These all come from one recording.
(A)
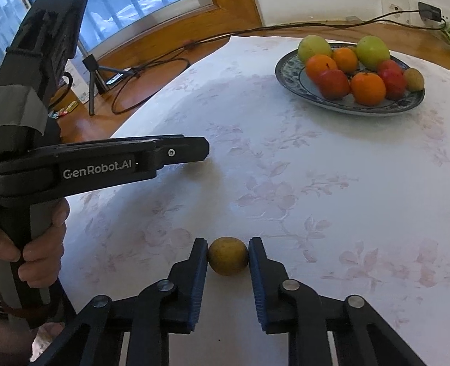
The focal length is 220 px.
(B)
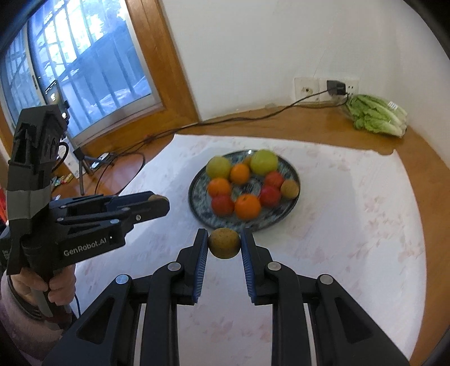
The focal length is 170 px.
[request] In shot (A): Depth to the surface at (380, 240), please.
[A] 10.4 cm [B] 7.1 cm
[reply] A
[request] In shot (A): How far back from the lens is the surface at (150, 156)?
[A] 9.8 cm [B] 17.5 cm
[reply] A
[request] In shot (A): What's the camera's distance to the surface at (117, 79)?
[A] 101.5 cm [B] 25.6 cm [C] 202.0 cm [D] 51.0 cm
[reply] D
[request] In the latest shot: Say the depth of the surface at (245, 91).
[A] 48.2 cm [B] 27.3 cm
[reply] A
